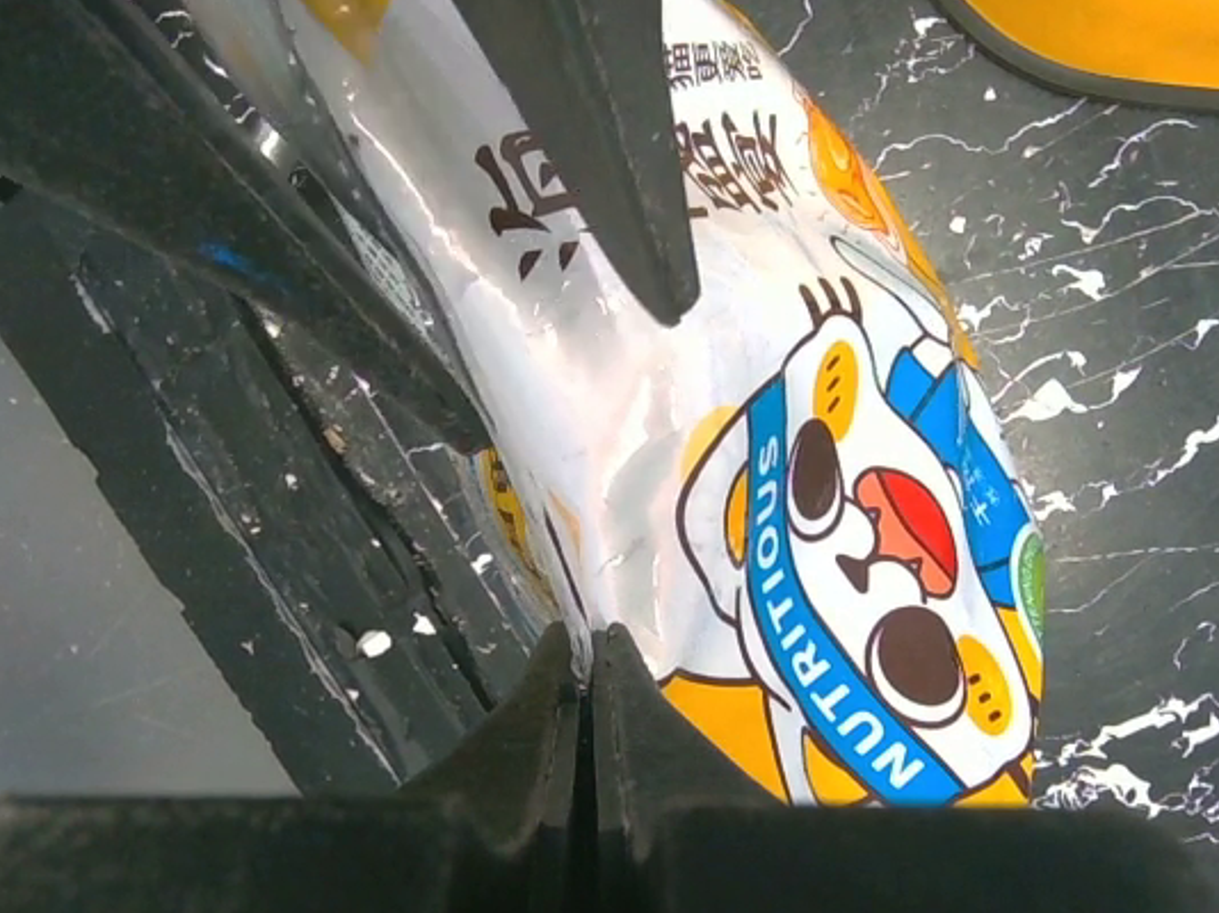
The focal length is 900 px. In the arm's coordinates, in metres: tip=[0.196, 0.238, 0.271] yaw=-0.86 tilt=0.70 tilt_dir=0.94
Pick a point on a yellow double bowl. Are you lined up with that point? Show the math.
Yellow double bowl: at (1208, 37)
Spot straight below the gripper: (708, 466)
Offset right in the picture: about 0.172 m
Offset up in the picture: about 0.157 m
Picture right, in the arm's axes = (cos(yaw), sin(yaw)) = (cos(-0.86), sin(-0.86)) = (0.652, -0.758)
Picture up, in the arm's axes = (-sin(yaw), cos(yaw)) = (0.758, 0.652)
Move = offset right * picture right + offset up * picture up = 0.172 * (0.652, -0.758) + 0.157 * (0.758, 0.652) = (0.231, -0.028) m
Goal = tip + move = (0.196, 0.238) + (0.231, -0.028) = (0.427, 0.210) m
Length of the move = sqrt(0.231^2 + (-0.028)^2) = 0.233 m
Lined up (within 0.02 m)? 0.233 >= 0.02, so no
